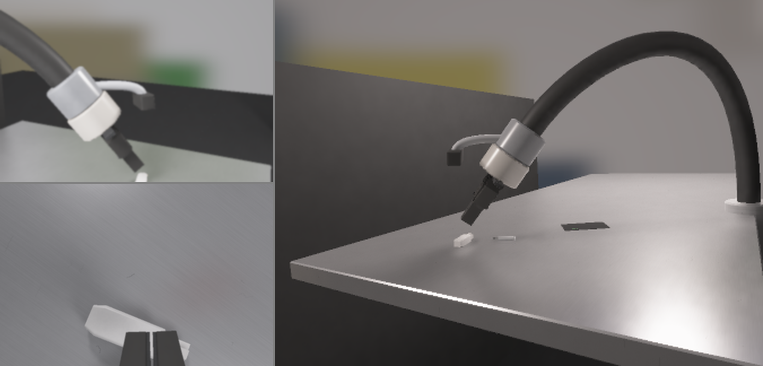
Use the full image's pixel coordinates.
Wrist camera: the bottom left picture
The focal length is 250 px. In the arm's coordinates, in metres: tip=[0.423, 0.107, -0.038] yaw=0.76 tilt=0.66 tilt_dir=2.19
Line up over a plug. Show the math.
Plug: at (120, 323)
Spot straight below the gripper: (145, 347)
Gap right in the image: about -0.012 m
Gap up in the image: about 0.012 m
Image right, in the arm's axes = (cos(yaw), sin(yaw)) = (cos(0.76), sin(0.76)) = (0.725, 0.689)
Image up, in the arm's axes = (-sin(yaw), cos(yaw)) = (-0.689, 0.725)
Move = gap right * image right + gap up * image up = -0.012 * (0.725, 0.689) + 0.012 * (-0.689, 0.725) = (-0.017, 0.000) m
Goal = tip + move = (0.423, 0.107) + (-0.017, 0.000) = (0.406, 0.107) m
Length of the move = sqrt((-0.017)^2 + 0.000^2) = 0.017 m
Lined up to begin with (within 0.02 m)? 0.017 < 0.02, so yes
